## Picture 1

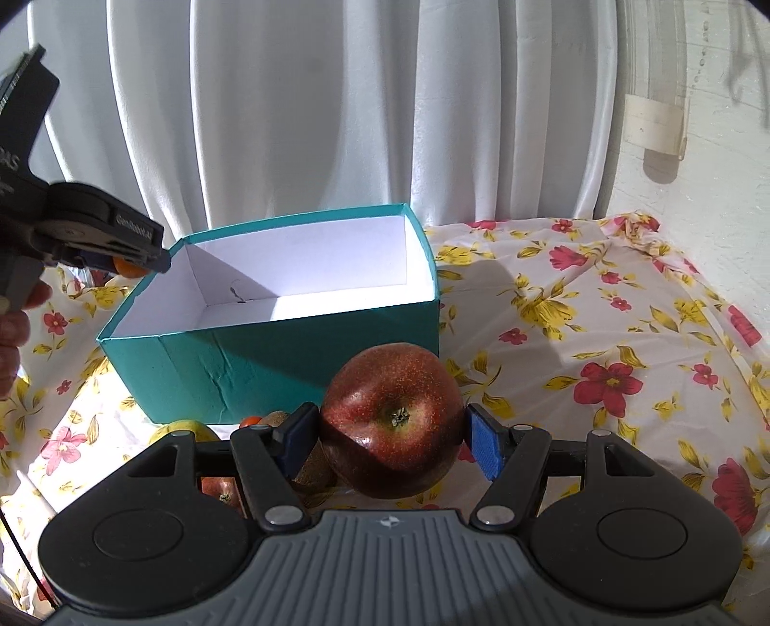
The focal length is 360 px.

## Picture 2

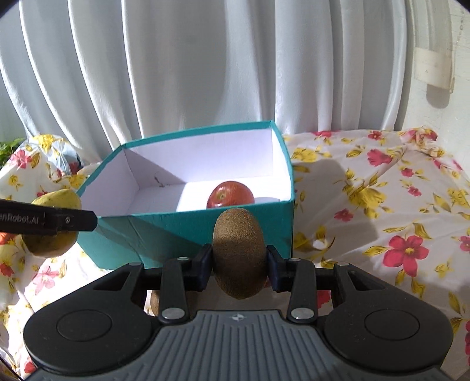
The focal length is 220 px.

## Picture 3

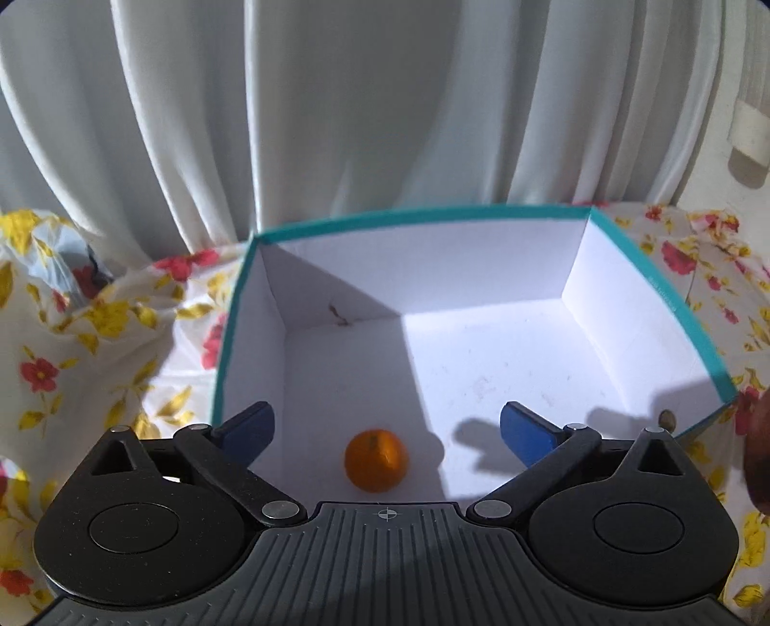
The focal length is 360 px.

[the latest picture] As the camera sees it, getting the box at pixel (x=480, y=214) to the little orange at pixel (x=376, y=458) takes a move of 8.0 centimetres left, 16.6 centimetres down and 5.8 centimetres back.
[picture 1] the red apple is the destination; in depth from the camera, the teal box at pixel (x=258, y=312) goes closer
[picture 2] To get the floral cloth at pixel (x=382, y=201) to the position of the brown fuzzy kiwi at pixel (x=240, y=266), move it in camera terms 24.1 centimetres left, 2.9 centimetres down and 19.7 centimetres back.
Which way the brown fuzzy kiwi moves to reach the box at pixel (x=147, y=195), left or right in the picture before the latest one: left.
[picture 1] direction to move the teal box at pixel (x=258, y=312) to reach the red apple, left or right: right
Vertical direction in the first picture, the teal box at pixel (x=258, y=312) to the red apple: down.
